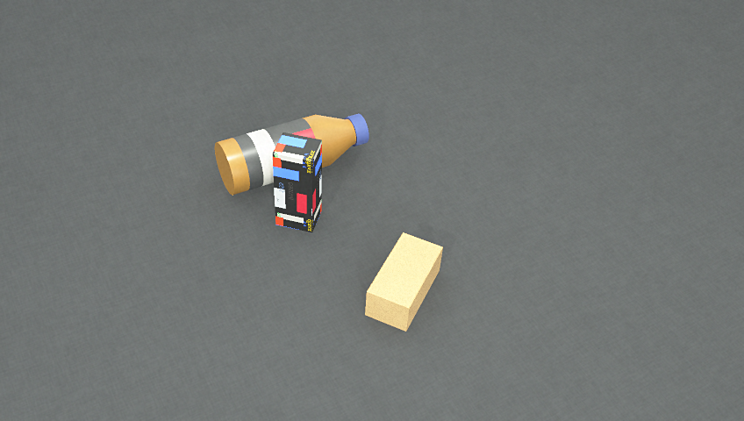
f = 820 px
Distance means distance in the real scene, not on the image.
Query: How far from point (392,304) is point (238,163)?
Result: 20cm.
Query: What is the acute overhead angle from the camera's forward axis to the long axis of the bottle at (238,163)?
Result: 60°.
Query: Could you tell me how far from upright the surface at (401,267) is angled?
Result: 90°.
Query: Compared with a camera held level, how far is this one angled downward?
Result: 45°.
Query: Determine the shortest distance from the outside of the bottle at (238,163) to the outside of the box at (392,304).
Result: 12cm.
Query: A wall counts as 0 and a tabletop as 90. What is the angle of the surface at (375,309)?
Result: 0°.
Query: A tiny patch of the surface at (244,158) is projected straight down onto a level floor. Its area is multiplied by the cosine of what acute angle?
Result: 38°.
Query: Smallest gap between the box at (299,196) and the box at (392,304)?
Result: 8cm.
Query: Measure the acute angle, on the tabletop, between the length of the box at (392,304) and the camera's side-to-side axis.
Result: 65°.
